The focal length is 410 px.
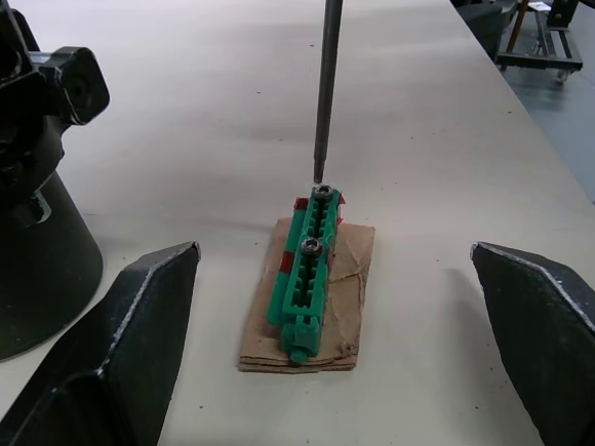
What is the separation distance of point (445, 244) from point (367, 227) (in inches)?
0.92

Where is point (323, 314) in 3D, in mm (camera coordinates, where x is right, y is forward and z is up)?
(6, 94, -21)

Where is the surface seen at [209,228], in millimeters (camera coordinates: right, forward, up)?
(-28, 130, -1)

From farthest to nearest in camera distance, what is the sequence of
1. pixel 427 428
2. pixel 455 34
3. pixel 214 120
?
pixel 455 34 → pixel 214 120 → pixel 427 428

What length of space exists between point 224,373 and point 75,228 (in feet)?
0.175

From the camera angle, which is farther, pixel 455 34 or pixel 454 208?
pixel 455 34

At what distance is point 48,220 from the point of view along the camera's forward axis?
0.094 metres

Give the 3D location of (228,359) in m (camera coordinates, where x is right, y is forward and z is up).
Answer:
(-0.016, 0.096, -0.032)

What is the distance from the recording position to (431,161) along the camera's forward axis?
6.02 inches

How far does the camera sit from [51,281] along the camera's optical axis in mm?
99

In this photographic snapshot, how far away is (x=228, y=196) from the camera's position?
0.142 metres

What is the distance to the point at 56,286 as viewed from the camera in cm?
10.0

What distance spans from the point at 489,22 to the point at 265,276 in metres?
0.907

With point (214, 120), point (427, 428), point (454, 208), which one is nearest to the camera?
point (427, 428)

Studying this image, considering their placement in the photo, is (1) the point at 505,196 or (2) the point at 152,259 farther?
(1) the point at 505,196

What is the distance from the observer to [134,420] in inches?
2.59

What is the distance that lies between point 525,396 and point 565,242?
0.192 feet

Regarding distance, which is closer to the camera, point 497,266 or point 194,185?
point 497,266

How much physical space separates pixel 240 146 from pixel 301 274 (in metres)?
0.085

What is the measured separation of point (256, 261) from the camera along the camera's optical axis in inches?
4.67

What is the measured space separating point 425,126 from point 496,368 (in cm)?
10.9

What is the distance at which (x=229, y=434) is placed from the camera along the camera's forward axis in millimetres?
83

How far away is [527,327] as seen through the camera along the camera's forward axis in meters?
0.075
